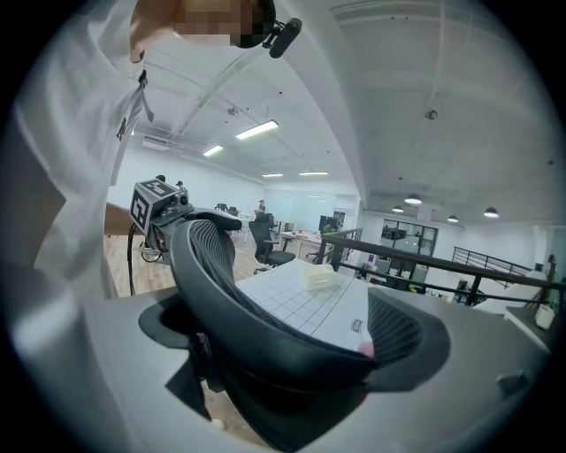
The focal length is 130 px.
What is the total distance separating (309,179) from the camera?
5601 mm

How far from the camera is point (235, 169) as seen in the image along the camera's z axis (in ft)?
18.760

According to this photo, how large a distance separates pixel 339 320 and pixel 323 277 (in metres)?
0.277

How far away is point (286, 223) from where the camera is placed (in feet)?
18.746

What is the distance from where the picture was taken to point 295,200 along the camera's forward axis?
5.738m

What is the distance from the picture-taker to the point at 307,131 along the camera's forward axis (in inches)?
132.59

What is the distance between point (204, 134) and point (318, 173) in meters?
4.527

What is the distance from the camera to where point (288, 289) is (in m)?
0.677

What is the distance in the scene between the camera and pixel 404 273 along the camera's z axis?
577.0cm

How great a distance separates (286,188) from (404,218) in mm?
6580

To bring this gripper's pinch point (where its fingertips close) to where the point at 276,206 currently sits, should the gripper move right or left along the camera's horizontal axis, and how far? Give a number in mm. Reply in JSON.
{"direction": "left", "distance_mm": 383}

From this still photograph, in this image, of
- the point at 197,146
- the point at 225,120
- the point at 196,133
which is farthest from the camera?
the point at 197,146

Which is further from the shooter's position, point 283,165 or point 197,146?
point 283,165

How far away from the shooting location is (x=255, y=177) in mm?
6210

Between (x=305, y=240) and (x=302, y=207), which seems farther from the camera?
(x=302, y=207)

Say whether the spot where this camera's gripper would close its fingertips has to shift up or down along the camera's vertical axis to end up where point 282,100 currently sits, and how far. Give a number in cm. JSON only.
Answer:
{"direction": "up", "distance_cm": 275.9}

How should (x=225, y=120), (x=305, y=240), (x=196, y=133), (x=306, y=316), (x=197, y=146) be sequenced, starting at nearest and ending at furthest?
(x=306, y=316)
(x=305, y=240)
(x=225, y=120)
(x=196, y=133)
(x=197, y=146)

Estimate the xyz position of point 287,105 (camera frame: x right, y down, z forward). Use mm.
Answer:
(63, -2703, 2446)

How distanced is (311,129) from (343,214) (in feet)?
11.936

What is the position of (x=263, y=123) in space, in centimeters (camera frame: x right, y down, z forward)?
(-40.0, -192.8, 217.3)

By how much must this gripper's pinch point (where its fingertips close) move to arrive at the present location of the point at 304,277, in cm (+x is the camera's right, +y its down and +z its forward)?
(11.5, 23.5, 59.9)

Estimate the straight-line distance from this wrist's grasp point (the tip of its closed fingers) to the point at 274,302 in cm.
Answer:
53.9

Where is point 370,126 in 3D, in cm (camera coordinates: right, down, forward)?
(188.9, -218.2, 228.8)

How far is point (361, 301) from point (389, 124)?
339.9cm

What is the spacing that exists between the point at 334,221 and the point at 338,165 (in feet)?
10.185

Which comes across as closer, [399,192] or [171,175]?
[171,175]

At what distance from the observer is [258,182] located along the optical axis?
6.675 m
